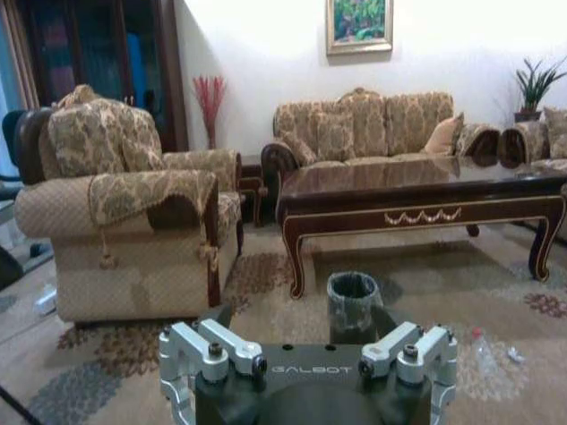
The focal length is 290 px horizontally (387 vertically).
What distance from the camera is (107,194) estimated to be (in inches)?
54.80

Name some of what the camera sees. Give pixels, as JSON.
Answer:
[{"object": "bin", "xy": [353, 299]}]

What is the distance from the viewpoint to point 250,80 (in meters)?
3.518

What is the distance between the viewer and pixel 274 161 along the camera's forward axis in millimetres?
2779

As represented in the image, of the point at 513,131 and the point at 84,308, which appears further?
the point at 513,131

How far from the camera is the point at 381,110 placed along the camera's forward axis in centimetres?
327.1

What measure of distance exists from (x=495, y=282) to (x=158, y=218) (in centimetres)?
197.1

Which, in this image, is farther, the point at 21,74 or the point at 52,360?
the point at 21,74

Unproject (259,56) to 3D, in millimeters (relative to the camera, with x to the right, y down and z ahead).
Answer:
(-291, -1402, 3470)

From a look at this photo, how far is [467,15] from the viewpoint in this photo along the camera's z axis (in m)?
3.298

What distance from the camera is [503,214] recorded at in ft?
5.429

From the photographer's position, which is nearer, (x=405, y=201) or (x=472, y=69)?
(x=405, y=201)

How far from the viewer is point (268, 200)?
9.768ft

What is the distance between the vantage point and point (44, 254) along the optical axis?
273.1cm

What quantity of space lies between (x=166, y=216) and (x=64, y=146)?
607mm

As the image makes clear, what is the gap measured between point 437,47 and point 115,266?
3.668 meters

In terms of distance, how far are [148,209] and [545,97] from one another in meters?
4.447

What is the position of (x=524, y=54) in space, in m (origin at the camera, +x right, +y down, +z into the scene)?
(2.824, -1.392, 3.339)
